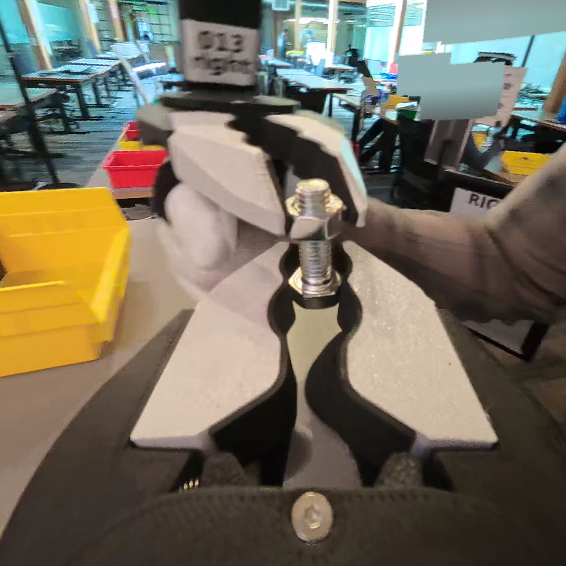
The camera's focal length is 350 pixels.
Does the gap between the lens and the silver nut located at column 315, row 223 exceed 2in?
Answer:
yes
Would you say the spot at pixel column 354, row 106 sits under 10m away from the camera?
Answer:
yes
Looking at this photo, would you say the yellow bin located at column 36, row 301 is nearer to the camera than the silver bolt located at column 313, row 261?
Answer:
no
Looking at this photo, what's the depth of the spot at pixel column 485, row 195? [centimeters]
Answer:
Somewhere near 55.7cm.
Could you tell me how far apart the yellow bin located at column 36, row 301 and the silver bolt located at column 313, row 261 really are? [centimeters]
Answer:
approx 28.3cm
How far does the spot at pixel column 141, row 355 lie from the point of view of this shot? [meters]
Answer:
The camera is 0.083m from the spot at pixel column 141, row 355.
